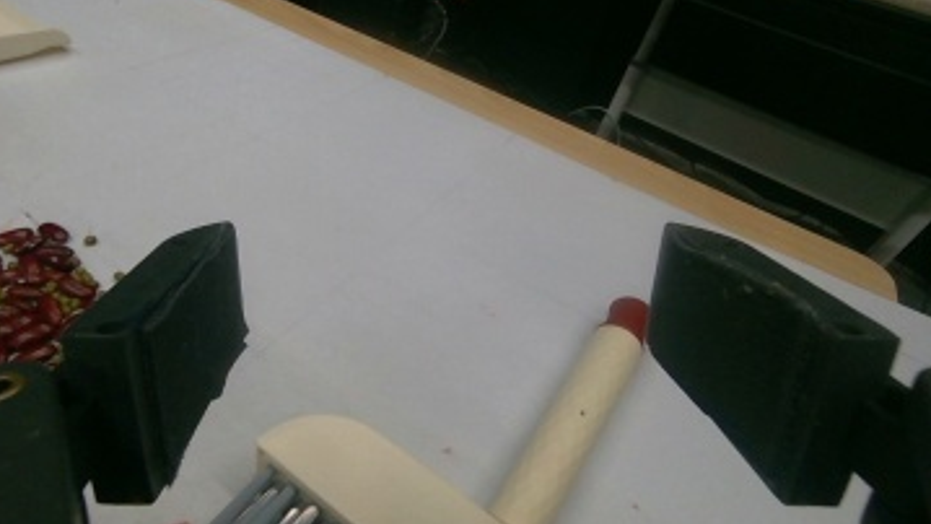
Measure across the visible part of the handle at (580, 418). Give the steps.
Actual size ≈ 1.9 cm
Opposite edges: (554, 404), (599, 429)
Apparent size = √((599 - 554)² + (429 - 404)²) = 51 px
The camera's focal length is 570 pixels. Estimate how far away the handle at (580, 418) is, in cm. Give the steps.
Distance from the camera = focal length × actual size / apparent size = 570 × 1.9 / 51 = 21.2 cm
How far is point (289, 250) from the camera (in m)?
0.283
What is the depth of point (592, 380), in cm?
23.4
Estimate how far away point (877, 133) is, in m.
1.331
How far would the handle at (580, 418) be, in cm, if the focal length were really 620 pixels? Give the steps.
Distance from the camera = focal length × actual size / apparent size = 620 × 1.9 / 51 = 23.1 cm
